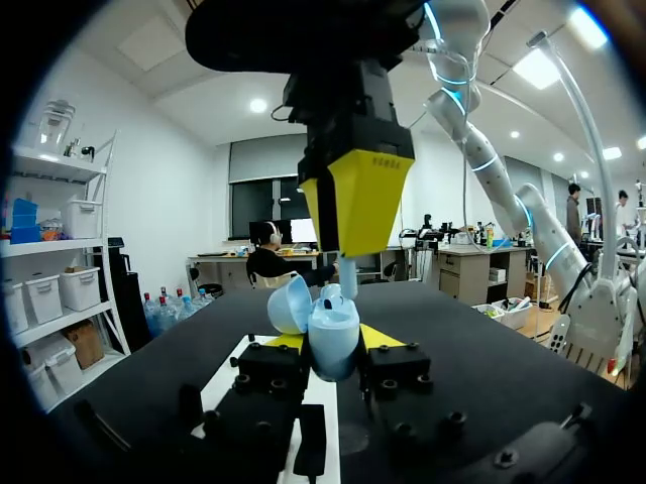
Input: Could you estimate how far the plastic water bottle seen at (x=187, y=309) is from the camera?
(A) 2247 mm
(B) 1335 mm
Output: B
